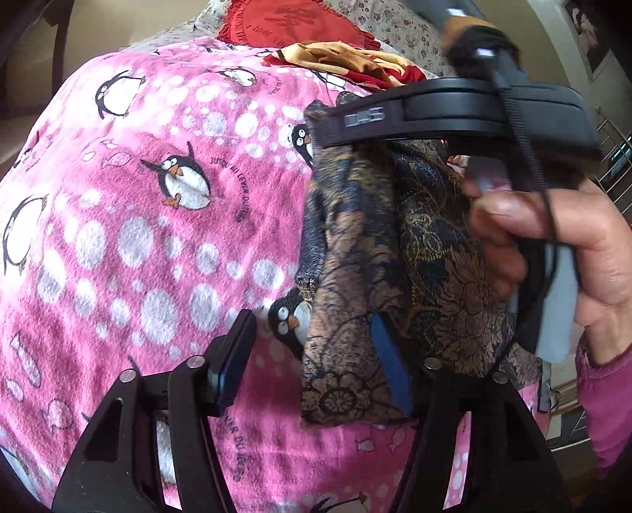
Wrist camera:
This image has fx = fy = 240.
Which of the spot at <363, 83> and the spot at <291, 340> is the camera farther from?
spot at <363, 83>
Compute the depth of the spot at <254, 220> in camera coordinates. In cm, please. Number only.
14
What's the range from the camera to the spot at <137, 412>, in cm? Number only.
5
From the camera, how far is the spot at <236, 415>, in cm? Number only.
9
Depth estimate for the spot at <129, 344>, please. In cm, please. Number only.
8
